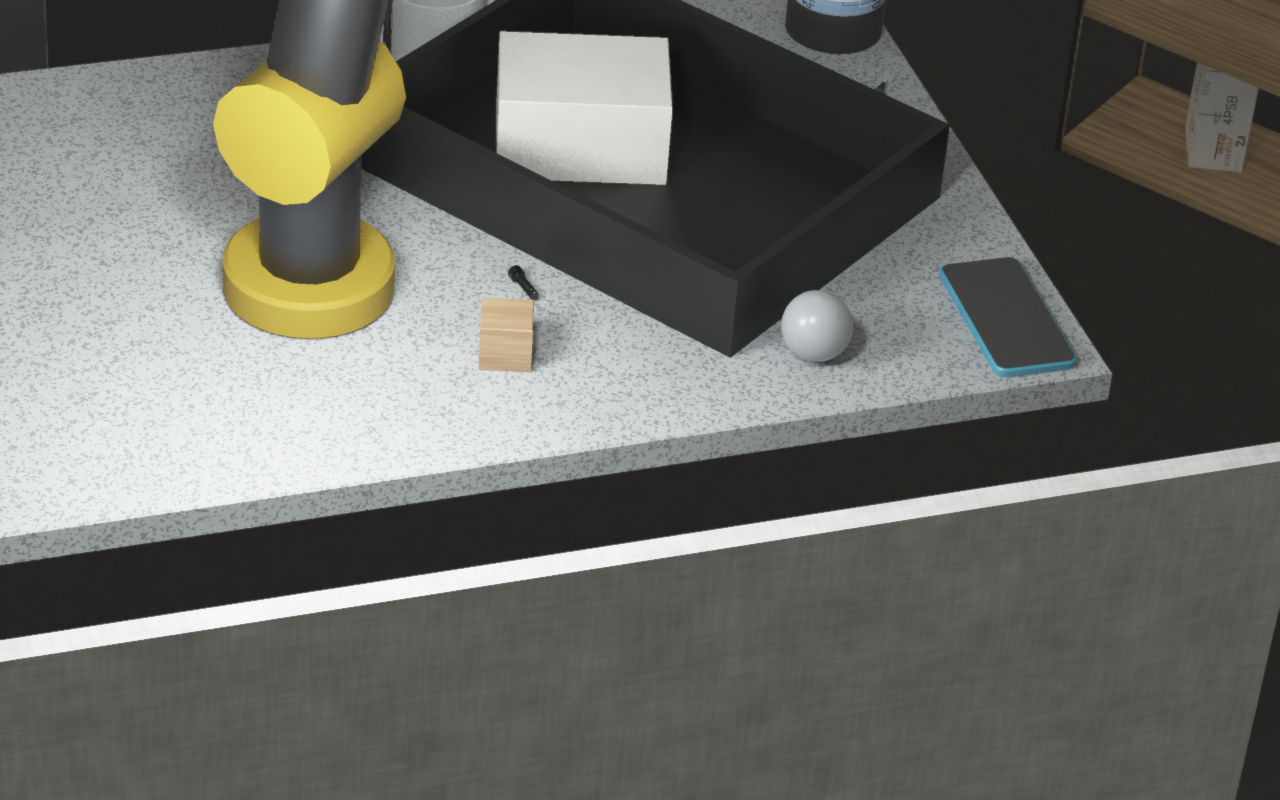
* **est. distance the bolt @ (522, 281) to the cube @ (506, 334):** 0.11 metres
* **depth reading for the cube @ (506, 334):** 2.83 metres
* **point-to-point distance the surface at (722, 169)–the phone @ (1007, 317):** 0.30 metres
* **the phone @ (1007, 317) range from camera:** 2.94 metres
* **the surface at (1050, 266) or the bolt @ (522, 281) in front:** the bolt @ (522, 281)
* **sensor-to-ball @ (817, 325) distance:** 2.85 metres
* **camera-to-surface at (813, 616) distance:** 2.55 metres
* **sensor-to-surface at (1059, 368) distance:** 2.90 metres
